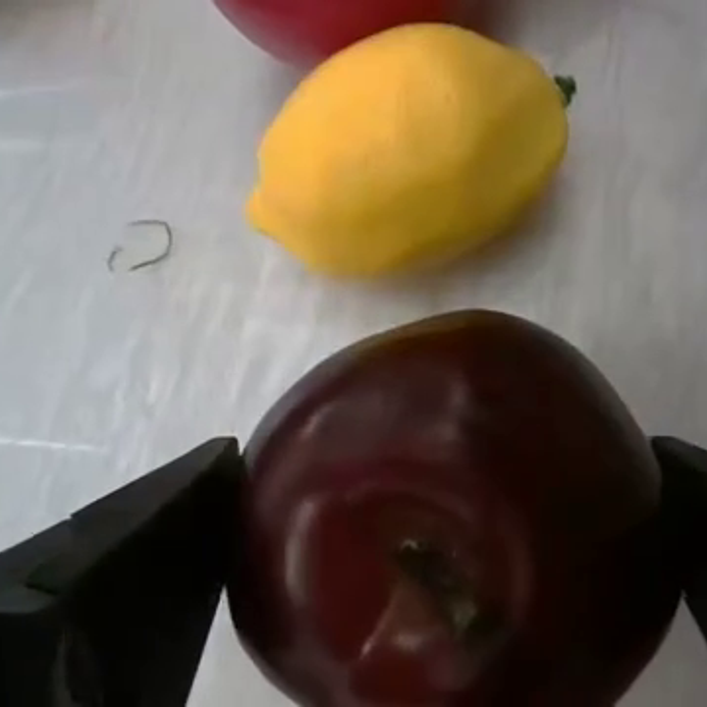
object width the yellow lemon: 0.051 m
lens-to-dark red apple distance: 0.077 m
